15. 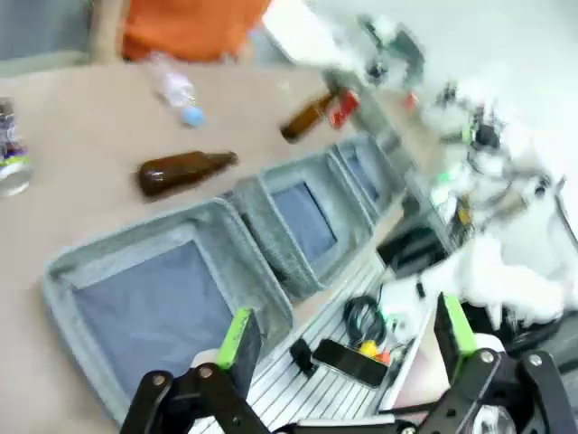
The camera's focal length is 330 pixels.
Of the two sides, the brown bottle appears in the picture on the left.
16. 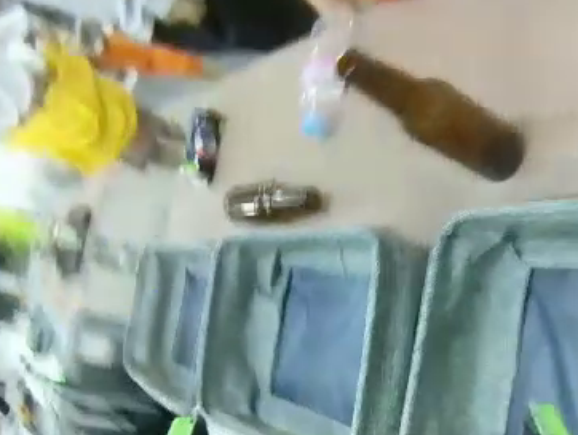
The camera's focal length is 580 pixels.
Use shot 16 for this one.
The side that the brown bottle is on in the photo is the right.
